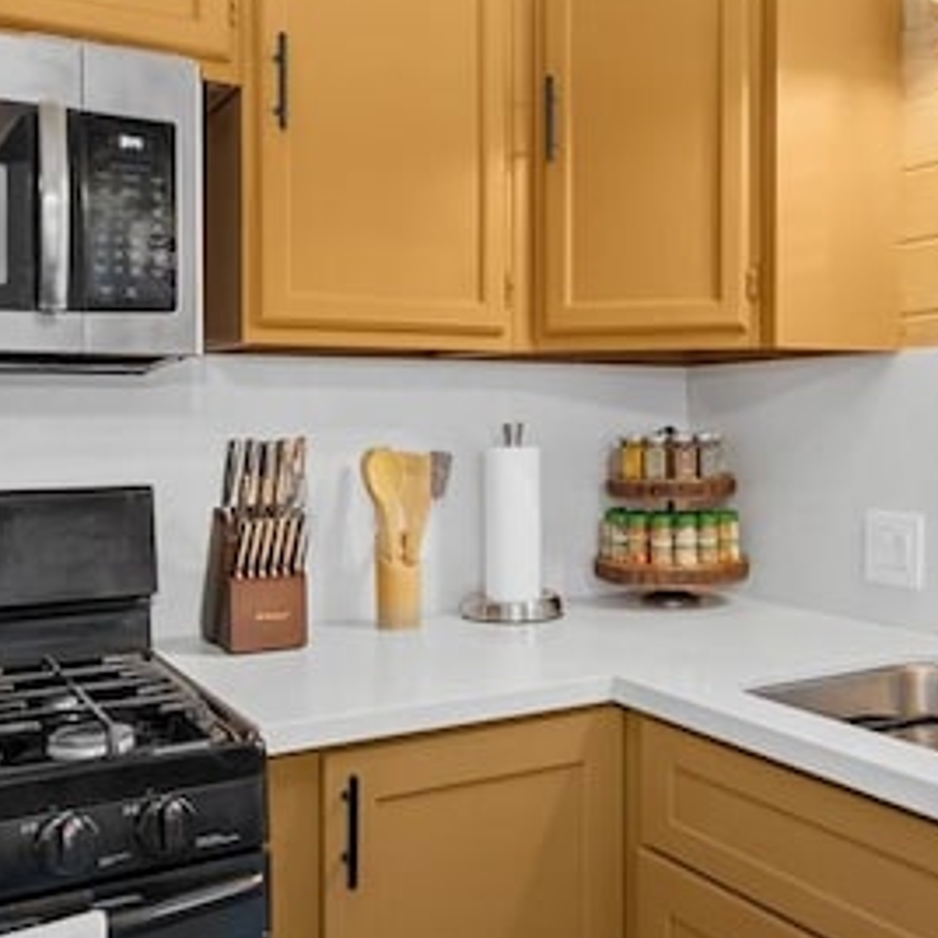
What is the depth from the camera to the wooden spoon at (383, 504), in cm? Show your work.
Edge pixels: (378, 447), (392, 561)
Actual size parallel to the image plane: about 19.7 cm
Size in pixels = sqrt((392 - 378)^2 + (561 - 447)^2) = 115 px
Focal length: about 1240 px
Distance = focal length * actual size / size in pixels = 1240 * 19.7 / 115 = 212.4 cm
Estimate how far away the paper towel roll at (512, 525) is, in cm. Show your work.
Edge pixels: (512, 444), (512, 607)
Actual size parallel to the image plane: about 28.0 cm
Size in pixels = 607 - 444 = 163 px
Distance = focal length * actual size / size in pixels = 1240 * 28.0 / 163 = 213.0 cm
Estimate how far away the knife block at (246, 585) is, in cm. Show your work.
Edge pixels: (254, 516), (254, 654)
Actual size parallel to the image plane: about 21.4 cm
Size in pixels = 654 - 516 = 138 px
Distance = focal length * actual size / size in pixels = 1240 * 21.4 / 138 = 192.3 cm
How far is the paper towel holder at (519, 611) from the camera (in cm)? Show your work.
Edge pixels: (460, 610), (564, 605)
Actual size parallel to the image plane: about 18.0 cm
Size in pixels = sqrt((564 - 460)^2 + (610 - 605)^2) = 104 px
Distance = focal length * actual size / size in pixels = 1240 * 18.0 / 104 = 214.6 cm
